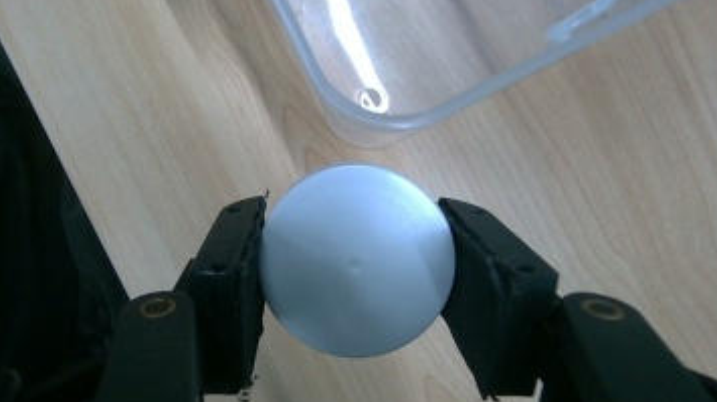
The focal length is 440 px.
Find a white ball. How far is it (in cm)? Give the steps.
Pixel: (358, 253)
Endpoints: (261, 261), (455, 261)
Span in pixels = 455 - 261 = 194 px
Actual span: about 3.8 cm
Distance = focal length * actual span / span in pixels = 440 * 3.8 / 194 = 8.6 cm
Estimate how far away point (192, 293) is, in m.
0.07
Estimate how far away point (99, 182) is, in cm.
25.9
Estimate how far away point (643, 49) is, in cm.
24.6
